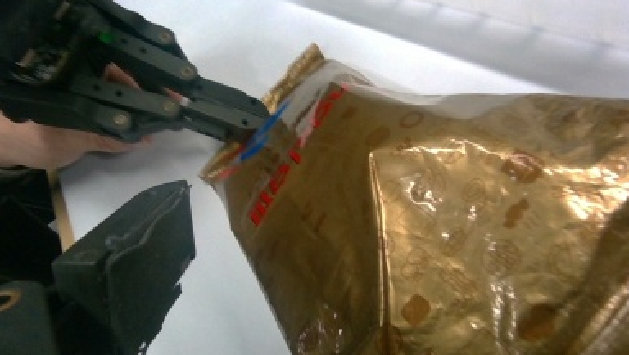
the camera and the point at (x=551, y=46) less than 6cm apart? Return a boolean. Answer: false
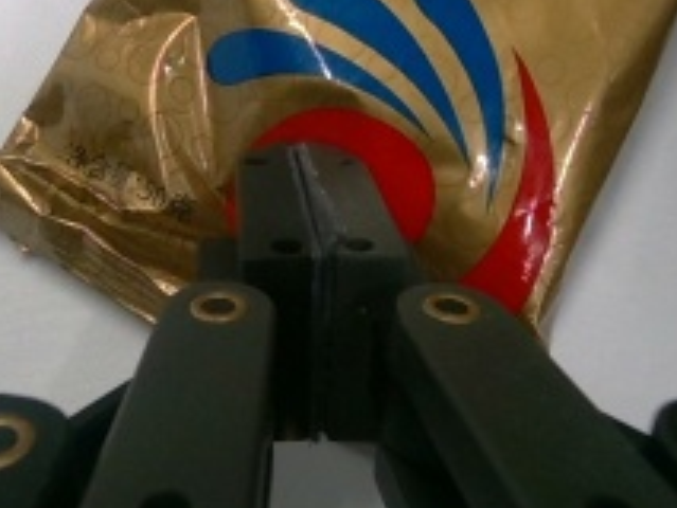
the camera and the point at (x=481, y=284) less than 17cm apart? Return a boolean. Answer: true
